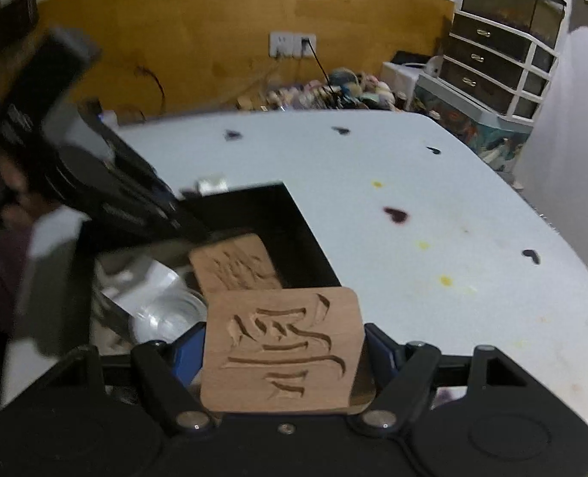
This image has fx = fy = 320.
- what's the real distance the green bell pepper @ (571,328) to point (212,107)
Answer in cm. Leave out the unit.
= not found
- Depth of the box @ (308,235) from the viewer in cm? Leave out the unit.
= 22.7
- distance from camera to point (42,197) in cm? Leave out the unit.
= 15.9
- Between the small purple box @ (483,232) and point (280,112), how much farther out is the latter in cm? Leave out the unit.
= not in view
